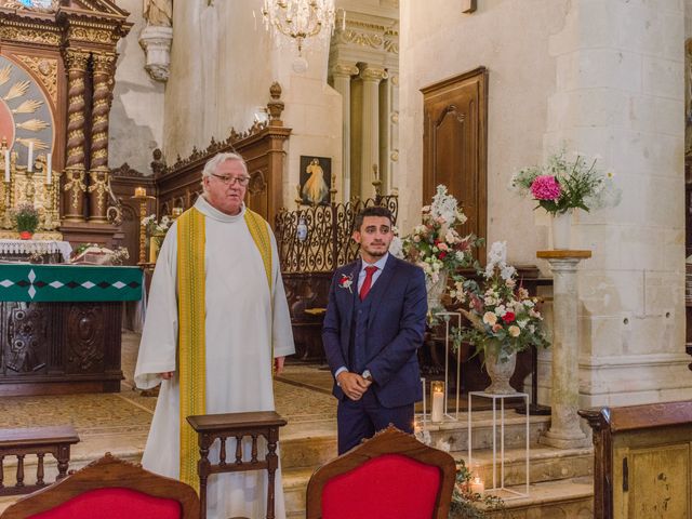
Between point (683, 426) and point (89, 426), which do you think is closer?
point (683, 426)

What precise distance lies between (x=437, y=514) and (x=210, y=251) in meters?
1.91

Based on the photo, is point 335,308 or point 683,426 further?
point 335,308

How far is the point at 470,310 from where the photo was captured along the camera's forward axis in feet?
19.7

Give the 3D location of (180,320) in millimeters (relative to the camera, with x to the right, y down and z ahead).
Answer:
(-768, 283, 3934)

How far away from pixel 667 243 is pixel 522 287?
4.10 feet

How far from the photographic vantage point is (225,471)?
358 cm

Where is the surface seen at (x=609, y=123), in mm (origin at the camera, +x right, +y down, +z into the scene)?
(1973, -1017, 6375)

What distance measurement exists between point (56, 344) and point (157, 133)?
31.9 ft

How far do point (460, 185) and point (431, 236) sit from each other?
1663mm

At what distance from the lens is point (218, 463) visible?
368cm

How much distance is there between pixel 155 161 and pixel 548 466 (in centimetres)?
1203

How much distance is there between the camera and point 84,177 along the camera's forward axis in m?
13.0

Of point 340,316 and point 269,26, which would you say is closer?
point 340,316

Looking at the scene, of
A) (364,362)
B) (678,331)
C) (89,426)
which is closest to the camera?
(364,362)

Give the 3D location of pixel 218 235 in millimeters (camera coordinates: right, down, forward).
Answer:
(-596, -114, 3990)

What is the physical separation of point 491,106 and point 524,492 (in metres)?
3.40

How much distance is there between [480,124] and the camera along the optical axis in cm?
735

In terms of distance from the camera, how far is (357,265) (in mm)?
4172

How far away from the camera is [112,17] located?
13078 millimetres

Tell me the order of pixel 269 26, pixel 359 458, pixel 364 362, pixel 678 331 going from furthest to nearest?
pixel 269 26 → pixel 678 331 → pixel 364 362 → pixel 359 458

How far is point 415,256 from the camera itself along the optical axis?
6133 millimetres

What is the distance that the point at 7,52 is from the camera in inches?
520
